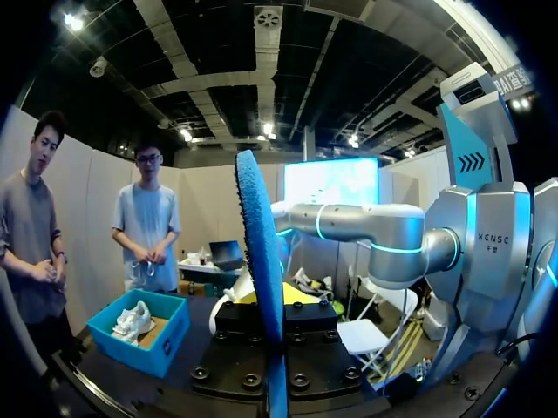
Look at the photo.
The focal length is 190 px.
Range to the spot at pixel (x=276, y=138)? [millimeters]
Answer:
6206 millimeters
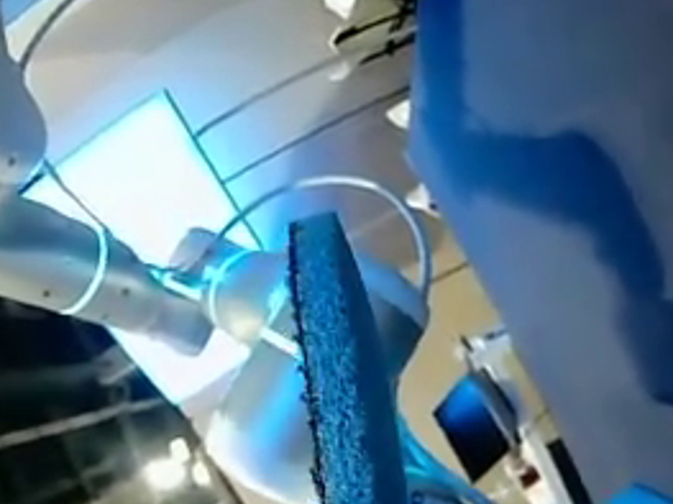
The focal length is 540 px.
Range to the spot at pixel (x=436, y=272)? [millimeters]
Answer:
2332 millimeters
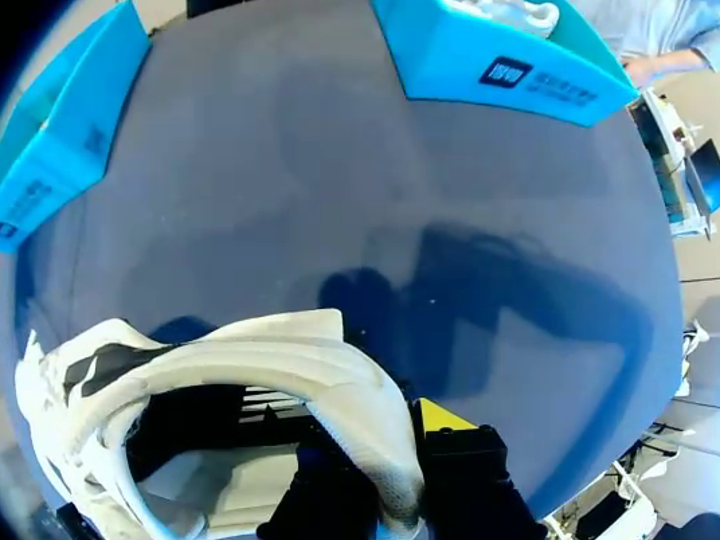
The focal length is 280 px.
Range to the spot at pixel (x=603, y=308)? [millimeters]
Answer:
298 millimeters
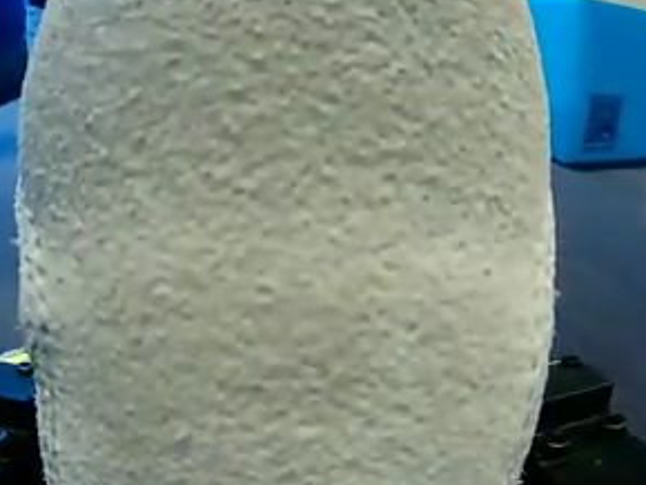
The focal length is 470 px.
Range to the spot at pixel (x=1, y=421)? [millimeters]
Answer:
70 millimeters
